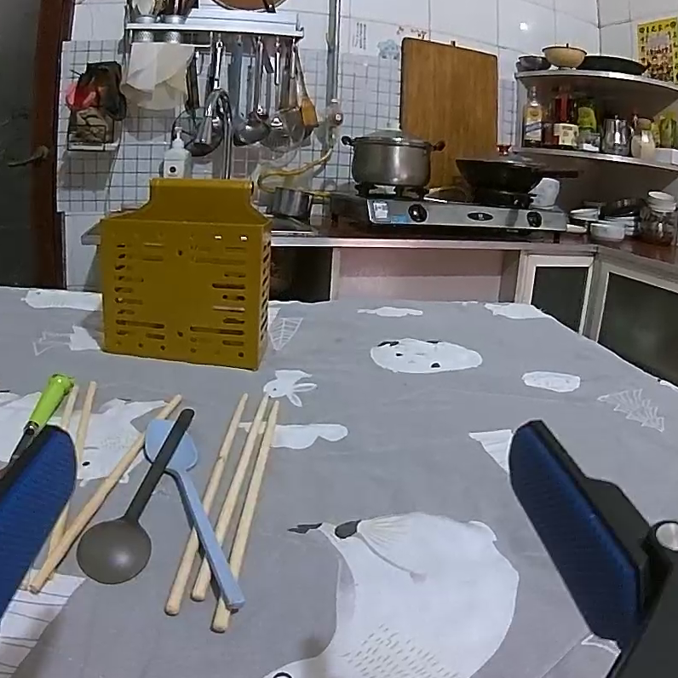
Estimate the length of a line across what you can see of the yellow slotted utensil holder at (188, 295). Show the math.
Real size ≈ 15.9 cm
Edge pixels: (99, 271), (270, 275)
Apparent size = √((270 − 99)² + (275 − 271)²) = 171 px
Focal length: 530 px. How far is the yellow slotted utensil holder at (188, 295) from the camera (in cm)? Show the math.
Distance = focal length × real size / apparent size = 530 × 15.9 / 171 = 49.3 cm
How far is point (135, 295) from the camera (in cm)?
46.4
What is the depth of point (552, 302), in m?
1.495
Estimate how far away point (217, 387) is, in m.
0.421
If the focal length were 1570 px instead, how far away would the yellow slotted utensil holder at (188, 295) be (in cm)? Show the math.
Distance = focal length × real size / apparent size = 1570 × 15.9 / 171 = 146.0 cm
